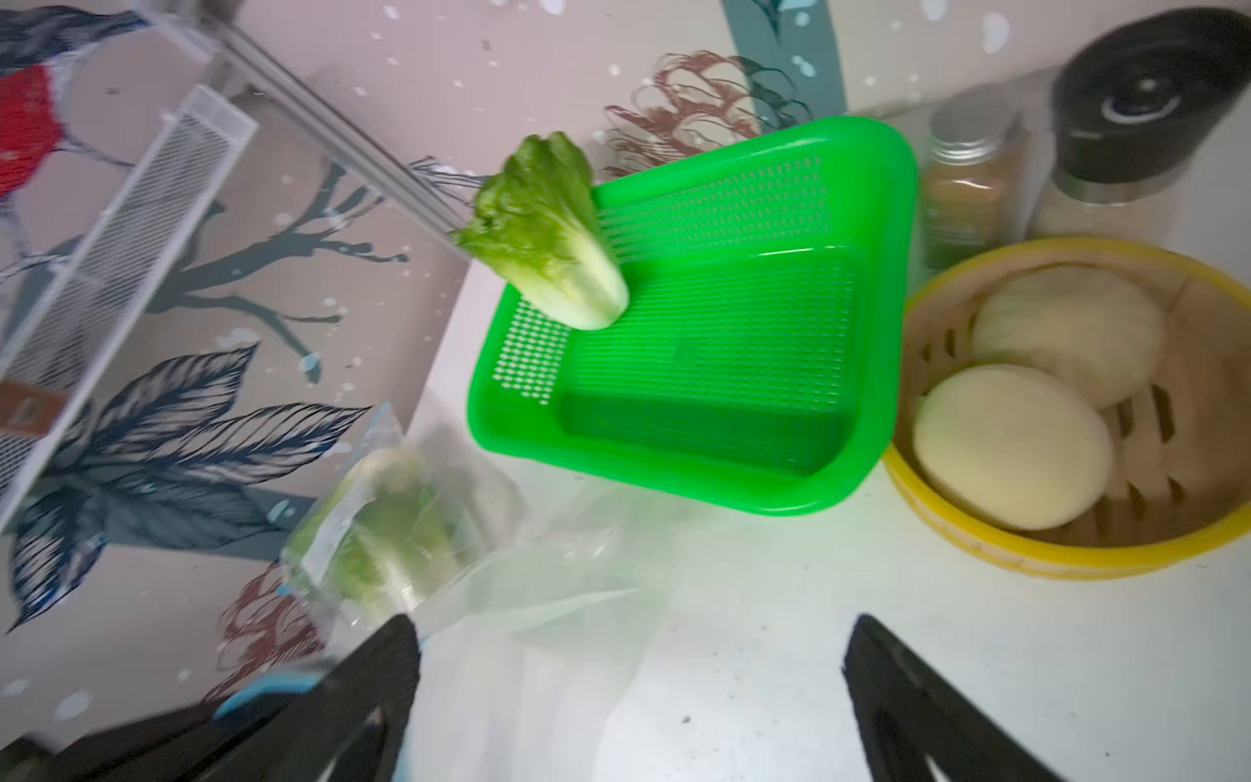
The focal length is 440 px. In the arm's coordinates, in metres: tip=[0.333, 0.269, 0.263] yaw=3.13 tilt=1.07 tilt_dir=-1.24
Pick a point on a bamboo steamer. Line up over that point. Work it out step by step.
Bamboo steamer: at (1014, 549)
Where the gripper would land: (839, 647)
Gap right in the image ≈ 0.097 m
Gap up in the image ≈ 0.038 m
Image right, in the arm's axes = (cos(yaw), sin(yaw)) = (cos(3.13), sin(3.13)) = (-1.000, 0.012)
Image up, in the arm's axes = (-sin(yaw), cos(yaw)) = (-0.012, -1.000)
Move = gap right × image right + gap up × image up = 0.097 × (-1.000, 0.012) + 0.038 × (-0.012, -1.000) = (-0.097, -0.037) m
New position = tip + move = (0.333, 0.269) + (-0.097, -0.037) = (0.236, 0.232) m
Distance to move = √((-0.097)² + (-0.037)²) = 0.104 m
Lined up already (within 0.02 m)? 0.104 ≥ 0.02, so no
